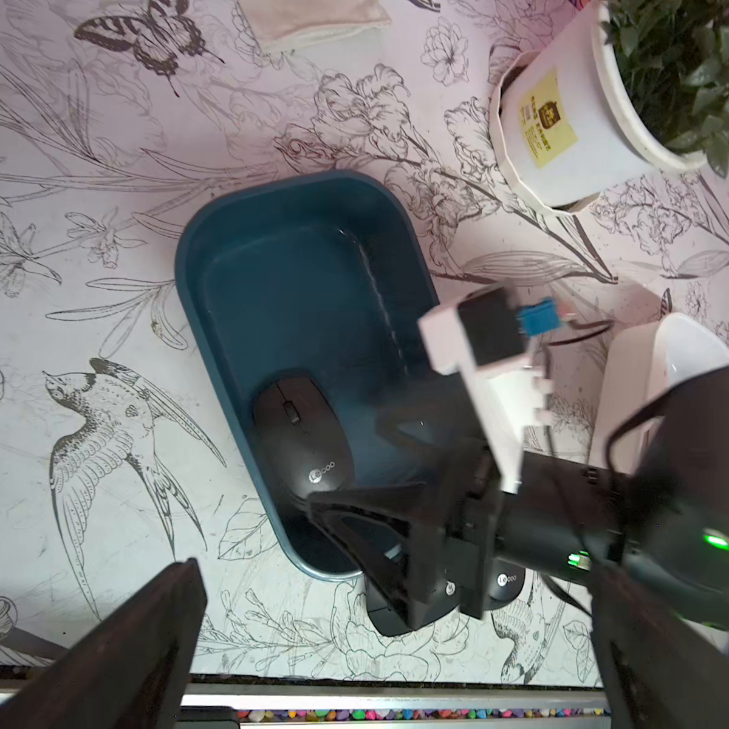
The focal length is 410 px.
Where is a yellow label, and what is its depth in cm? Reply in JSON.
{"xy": [547, 132], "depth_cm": 36.8}
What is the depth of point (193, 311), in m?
0.238
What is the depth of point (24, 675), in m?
0.245
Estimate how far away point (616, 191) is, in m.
0.511
